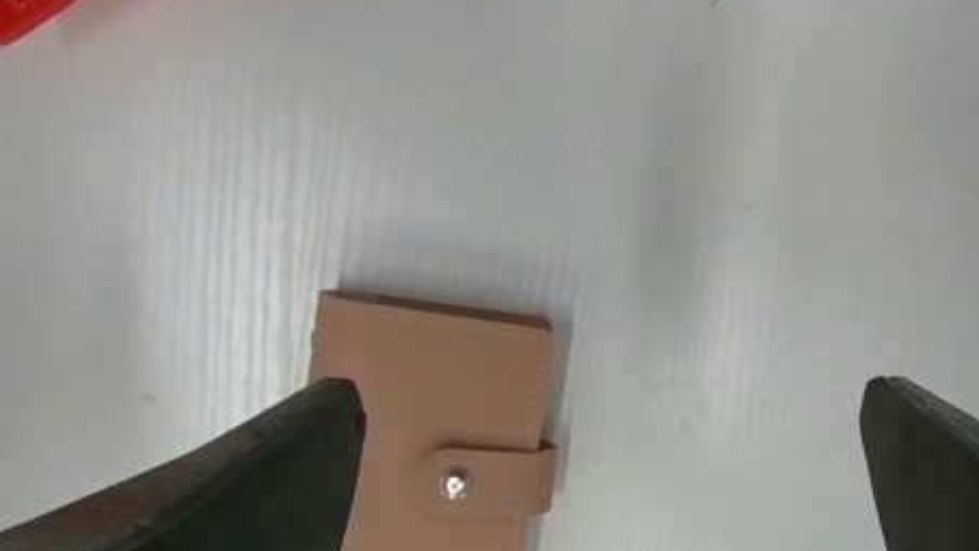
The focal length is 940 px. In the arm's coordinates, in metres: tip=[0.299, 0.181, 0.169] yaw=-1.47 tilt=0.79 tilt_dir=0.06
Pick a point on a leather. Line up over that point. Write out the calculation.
Leather: pixel (448, 364)
Going straight down, the gripper lands at: (593, 294)
Offset right in the picture ≈ -0.046 m
Offset up in the picture ≈ -0.020 m
Picture right, in the arm's axes = (cos(yaw), sin(yaw)) = (cos(-1.47), sin(-1.47)) = (0.101, -0.995)
Picture up, in the arm's axes = (-sin(yaw), cos(yaw)) = (0.995, 0.101)
Move = offset right × picture right + offset up × picture up = -0.046 × (0.101, -0.995) + (-0.020) × (0.995, 0.101) = (-0.025, 0.044) m
Target = tip + move = (0.299, 0.181) + (-0.025, 0.044) = (0.274, 0.225) m
Length of the move = √((-0.025)² + 0.044²) = 0.051 m
Lined up before the move (within 0.02 m)? 0.051 ≥ 0.02, so no
